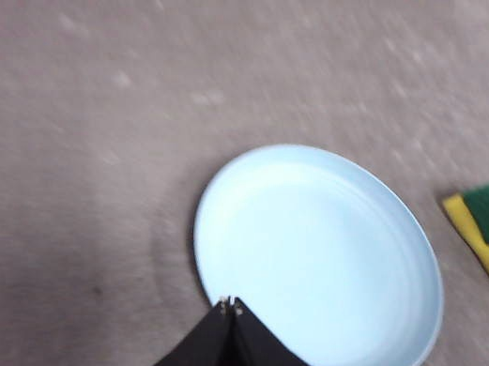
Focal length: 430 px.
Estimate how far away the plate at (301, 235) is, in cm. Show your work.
True size ≈ 21.0 cm
Opposite edges: (209, 184), (437, 334)
Size in the image = √((437 − 209)² + (334 − 184)²) = 273 px
Depth = focal length × true size ÷ size in the image = 430 × 21.0 ÷ 273 = 33.1 cm
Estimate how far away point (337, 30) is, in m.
0.532
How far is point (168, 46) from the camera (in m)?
0.424
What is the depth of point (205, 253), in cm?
30.0
